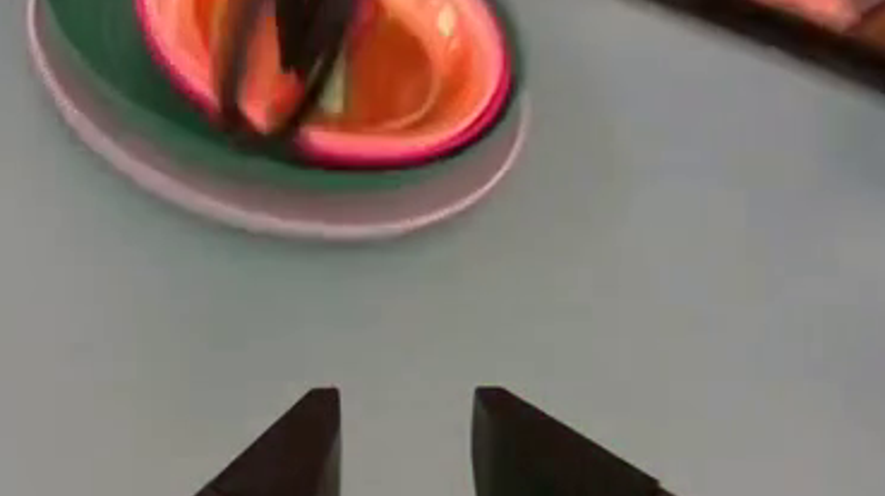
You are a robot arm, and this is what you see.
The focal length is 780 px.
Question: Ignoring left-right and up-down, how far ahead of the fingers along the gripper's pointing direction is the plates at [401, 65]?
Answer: 0.334 m ahead.

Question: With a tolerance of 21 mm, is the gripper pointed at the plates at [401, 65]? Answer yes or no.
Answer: no

